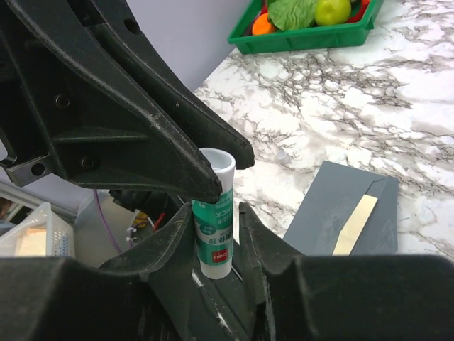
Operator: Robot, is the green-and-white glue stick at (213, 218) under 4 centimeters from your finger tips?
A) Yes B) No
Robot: A
